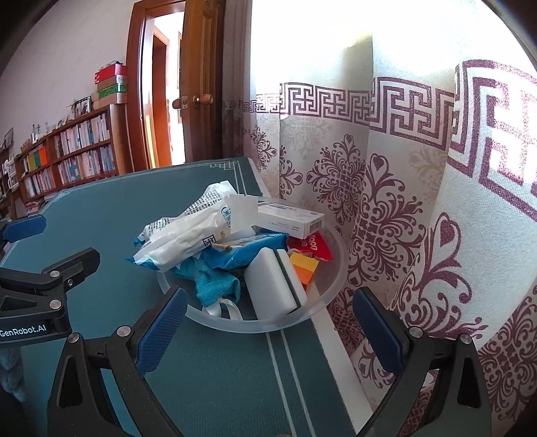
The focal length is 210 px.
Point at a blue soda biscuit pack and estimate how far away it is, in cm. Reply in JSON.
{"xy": [235, 254], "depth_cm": 17.8}
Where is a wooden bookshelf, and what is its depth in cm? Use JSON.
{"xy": [112, 114], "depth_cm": 98.2}
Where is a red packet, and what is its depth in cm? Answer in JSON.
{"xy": [314, 246], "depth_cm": 24.6}
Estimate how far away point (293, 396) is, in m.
0.129
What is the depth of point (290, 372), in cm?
14.8
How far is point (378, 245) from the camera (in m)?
0.186
